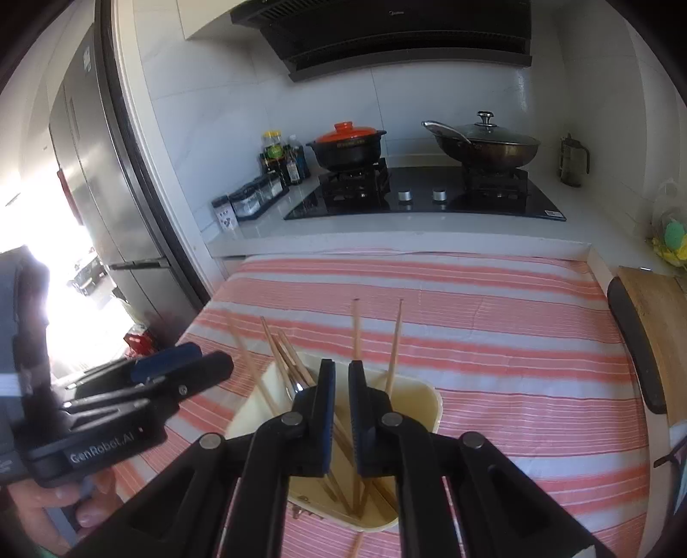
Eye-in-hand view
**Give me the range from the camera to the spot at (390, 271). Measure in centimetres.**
51.8 cm

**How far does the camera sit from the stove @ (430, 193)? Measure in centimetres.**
64.2 cm

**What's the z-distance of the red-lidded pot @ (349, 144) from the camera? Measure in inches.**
25.5 in

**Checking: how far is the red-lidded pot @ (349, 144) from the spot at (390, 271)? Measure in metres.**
0.404 m

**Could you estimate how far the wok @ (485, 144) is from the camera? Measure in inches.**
18.7 in

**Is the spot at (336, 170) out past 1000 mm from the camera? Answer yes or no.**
No

